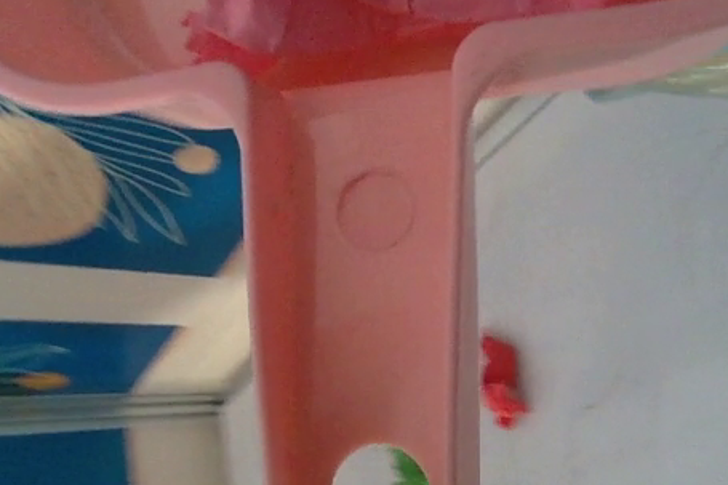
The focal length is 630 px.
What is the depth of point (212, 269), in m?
0.689
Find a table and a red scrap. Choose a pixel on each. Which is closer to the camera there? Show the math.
Table: pixel (698, 332), depth ≈ 39.1 cm
Red scrap: pixel (503, 380), depth ≈ 50.3 cm
Depths: 39.1 < 50.3
Answer: table
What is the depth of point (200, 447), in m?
1.034
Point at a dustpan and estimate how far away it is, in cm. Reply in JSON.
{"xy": [362, 300], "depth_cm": 7.4}
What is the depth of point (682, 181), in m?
0.402
